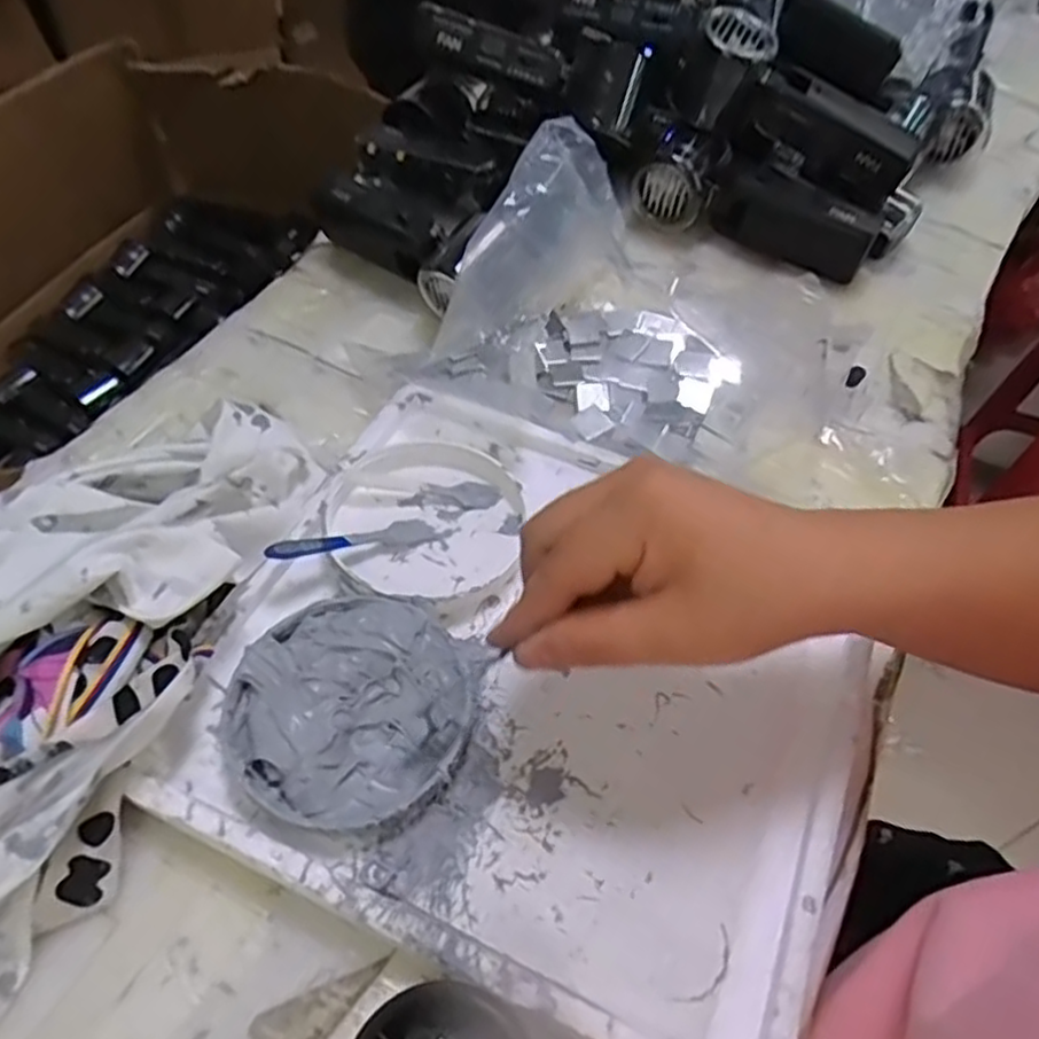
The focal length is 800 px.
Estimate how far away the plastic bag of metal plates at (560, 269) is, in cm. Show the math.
Opposite edges: (454, 265), (741, 397)
Actual size ≈ 18.8 cm
Apparent size = √((741 − 454)² + (397 − 265)²) = 316 px
Distance from the camera = focal length × actual size / apparent size = 800 × 18.8 / 316 = 47.6 cm
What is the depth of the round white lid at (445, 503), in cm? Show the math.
Opposite edges: (323, 521), (522, 521)
Actual size ≈ 10.0 cm
Apparent size = 522 − 323 = 199 px
Distance from the camera = focal length × actual size / apparent size = 800 × 10.0 / 199 = 40.2 cm
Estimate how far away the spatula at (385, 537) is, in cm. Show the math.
Opposite edges: (267, 559), (455, 528)
Actual size ≈ 9.1 cm
Apparent size = √((455 − 267)² + (559 − 528)²) = 191 px
Distance from the camera = focal length × actual size / apparent size = 800 × 9.1 / 191 = 38.1 cm
